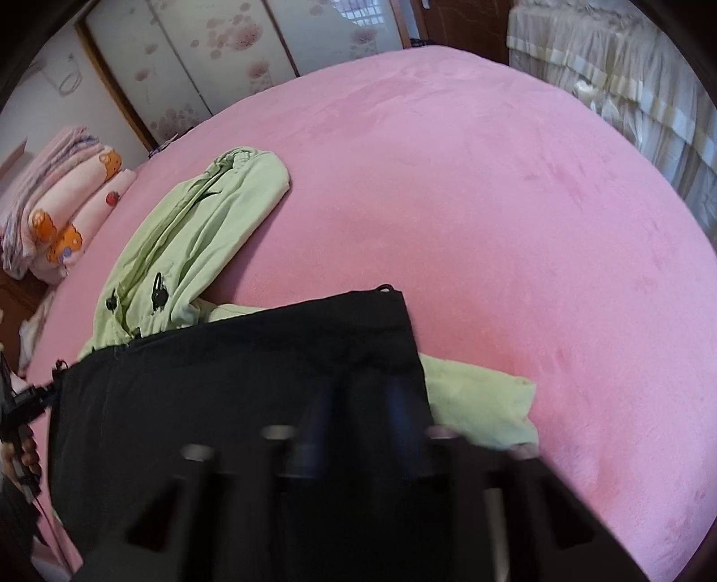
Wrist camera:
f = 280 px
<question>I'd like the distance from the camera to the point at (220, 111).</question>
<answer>The point at (220, 111) sits about 140.2 cm away.</answer>
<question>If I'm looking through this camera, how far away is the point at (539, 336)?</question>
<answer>About 11.8 cm.</answer>
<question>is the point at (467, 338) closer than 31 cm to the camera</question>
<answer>Yes.</answer>
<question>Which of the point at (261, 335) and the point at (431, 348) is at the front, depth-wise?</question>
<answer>The closer one is the point at (431, 348).</answer>
